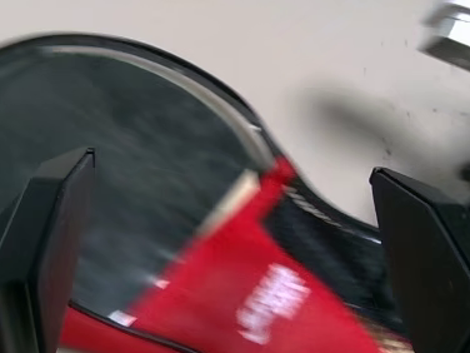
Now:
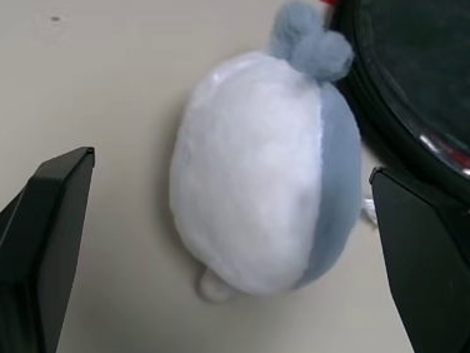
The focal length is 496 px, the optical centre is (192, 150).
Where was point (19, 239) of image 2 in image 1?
on the gripper
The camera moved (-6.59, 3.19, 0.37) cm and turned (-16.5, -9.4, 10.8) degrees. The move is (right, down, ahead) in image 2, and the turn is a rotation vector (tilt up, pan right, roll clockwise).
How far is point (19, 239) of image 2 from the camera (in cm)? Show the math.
Match in image 1: it moves with the camera, so can't triangulate
Estimated depth ≈ 8.6 cm
